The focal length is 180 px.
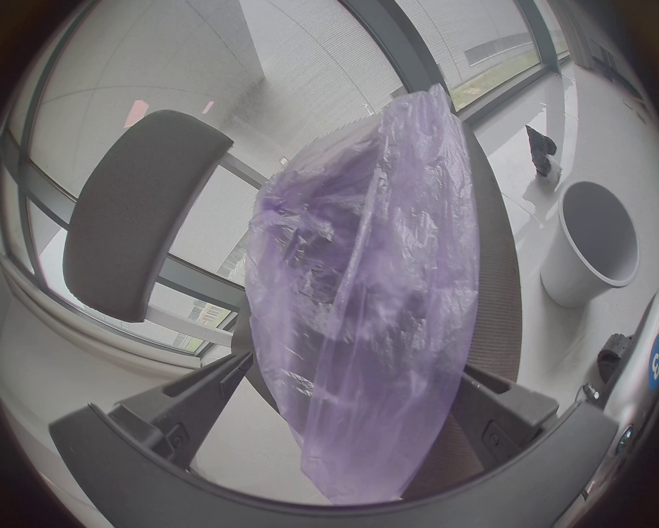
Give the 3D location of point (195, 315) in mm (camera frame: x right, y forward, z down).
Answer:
(-1060, 1162, 400)

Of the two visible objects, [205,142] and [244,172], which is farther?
[244,172]

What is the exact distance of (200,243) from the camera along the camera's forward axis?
82.2 centimetres

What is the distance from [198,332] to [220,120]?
725mm

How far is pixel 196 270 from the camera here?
887 millimetres

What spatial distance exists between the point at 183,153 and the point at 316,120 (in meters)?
0.527

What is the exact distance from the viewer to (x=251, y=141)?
1.895 feet

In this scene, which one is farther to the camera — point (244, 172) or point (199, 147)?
point (244, 172)

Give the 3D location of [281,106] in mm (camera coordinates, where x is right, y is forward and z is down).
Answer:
(-182, 511, -583)

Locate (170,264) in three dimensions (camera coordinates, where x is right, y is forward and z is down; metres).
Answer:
(-0.880, 0.768, -0.001)

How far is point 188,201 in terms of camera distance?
25.4cm

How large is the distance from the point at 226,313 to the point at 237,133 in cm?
124.2

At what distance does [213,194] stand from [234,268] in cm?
45.9

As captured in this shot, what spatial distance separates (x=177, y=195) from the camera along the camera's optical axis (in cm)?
23.4

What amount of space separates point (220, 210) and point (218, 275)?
44.0 centimetres

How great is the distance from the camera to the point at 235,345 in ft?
0.909

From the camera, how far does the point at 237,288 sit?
107.2 centimetres

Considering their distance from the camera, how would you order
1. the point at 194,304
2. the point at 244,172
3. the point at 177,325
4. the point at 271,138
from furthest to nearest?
the point at 194,304 > the point at 271,138 > the point at 244,172 > the point at 177,325

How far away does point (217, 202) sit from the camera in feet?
2.431

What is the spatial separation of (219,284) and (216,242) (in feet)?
0.908

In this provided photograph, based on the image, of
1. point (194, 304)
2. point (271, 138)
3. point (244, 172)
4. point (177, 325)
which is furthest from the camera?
point (194, 304)

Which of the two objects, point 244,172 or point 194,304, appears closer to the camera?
point 244,172

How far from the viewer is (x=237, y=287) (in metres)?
1.077
